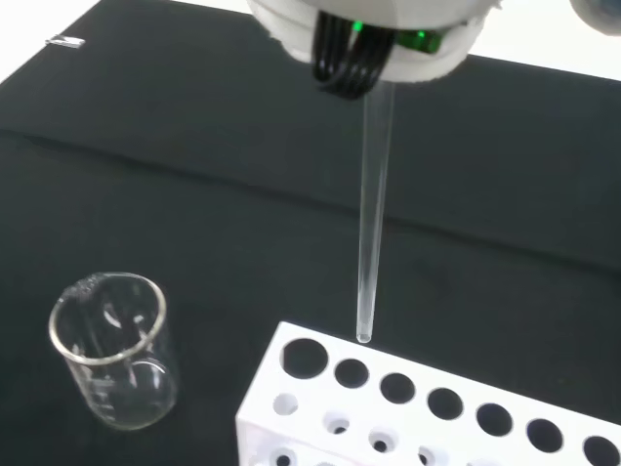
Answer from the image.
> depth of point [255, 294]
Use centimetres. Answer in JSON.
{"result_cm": 50.6}
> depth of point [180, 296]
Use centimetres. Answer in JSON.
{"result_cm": 50.2}
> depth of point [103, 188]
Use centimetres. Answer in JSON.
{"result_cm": 58.5}
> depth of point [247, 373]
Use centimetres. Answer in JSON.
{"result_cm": 45.6}
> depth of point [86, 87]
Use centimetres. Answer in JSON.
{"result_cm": 69.7}
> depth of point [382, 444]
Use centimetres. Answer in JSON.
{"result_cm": 34.7}
